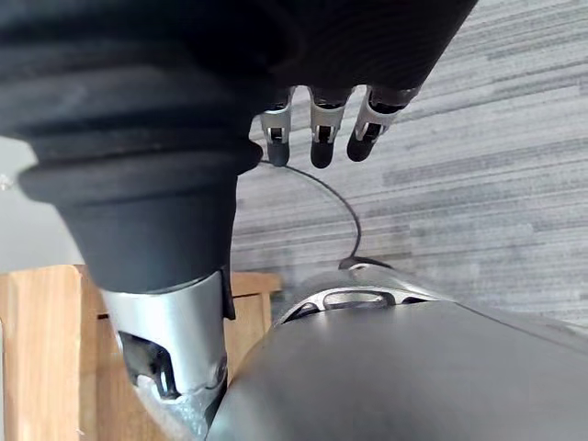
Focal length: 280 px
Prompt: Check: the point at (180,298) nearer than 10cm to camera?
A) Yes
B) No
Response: A

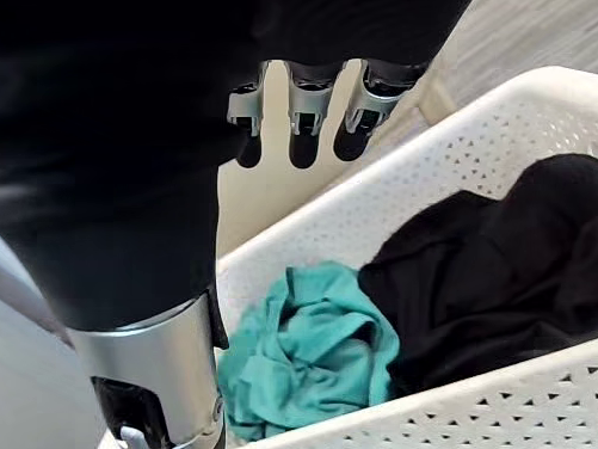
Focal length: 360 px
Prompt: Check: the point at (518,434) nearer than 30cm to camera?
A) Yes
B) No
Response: A

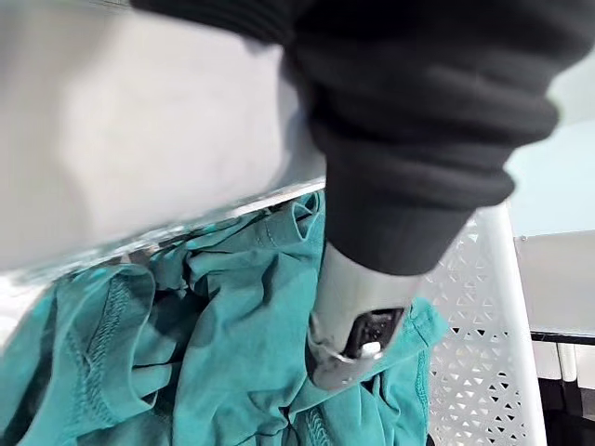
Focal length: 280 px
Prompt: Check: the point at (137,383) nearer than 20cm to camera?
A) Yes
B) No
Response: A

